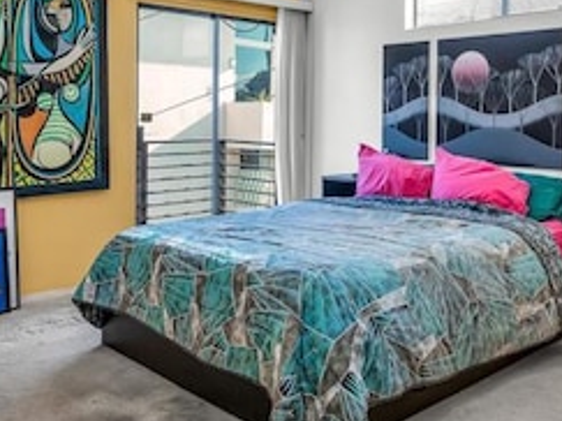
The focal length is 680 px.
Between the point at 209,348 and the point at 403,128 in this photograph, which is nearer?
the point at 209,348

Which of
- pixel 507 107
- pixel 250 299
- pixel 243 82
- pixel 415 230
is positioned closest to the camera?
pixel 250 299

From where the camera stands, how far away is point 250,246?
295cm

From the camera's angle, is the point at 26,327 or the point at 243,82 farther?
the point at 243,82

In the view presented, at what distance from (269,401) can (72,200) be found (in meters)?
2.43

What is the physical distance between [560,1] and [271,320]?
115 inches

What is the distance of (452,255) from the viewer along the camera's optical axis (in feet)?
9.58

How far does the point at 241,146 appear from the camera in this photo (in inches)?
216

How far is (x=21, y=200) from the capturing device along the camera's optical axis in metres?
4.22

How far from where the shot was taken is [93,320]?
343cm

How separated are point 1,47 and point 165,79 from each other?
124 centimetres

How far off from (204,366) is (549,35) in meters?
2.85

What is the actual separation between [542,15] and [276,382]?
2.96 metres

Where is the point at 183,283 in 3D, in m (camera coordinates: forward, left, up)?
(2.87, 0.41, -0.29)

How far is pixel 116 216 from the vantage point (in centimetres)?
469

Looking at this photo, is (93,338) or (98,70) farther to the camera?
(98,70)

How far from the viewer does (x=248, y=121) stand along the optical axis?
5491 millimetres

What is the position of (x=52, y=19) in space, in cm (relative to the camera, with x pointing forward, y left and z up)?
(415, 145, 121)

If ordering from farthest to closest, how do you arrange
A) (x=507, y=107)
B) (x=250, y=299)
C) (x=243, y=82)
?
(x=243, y=82) > (x=507, y=107) > (x=250, y=299)

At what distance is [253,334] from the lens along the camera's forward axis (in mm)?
2530

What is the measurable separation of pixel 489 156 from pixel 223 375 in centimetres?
252

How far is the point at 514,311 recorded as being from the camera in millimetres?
3065

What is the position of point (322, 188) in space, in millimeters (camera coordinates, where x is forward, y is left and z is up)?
(5223, -316, 188)
